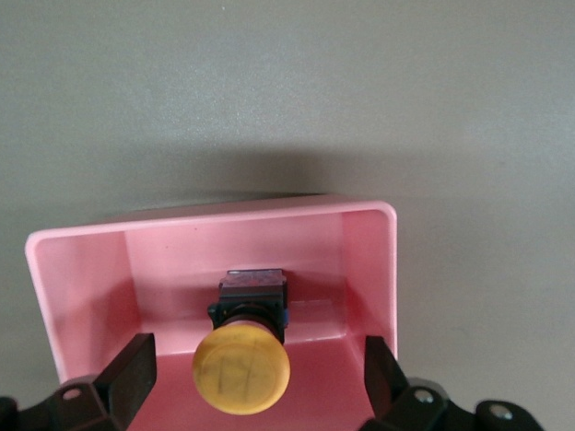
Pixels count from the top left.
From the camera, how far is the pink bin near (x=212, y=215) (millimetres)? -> Approx. 146 mm
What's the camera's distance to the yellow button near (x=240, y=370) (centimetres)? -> Approx. 13.8 cm
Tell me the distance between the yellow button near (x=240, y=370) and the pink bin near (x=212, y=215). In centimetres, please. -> Approx. 6.2 cm
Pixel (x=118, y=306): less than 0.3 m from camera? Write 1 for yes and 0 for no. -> 1
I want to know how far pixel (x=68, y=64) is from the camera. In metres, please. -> Approx. 0.188 m
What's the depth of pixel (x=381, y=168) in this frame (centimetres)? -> Approx. 20.8 cm
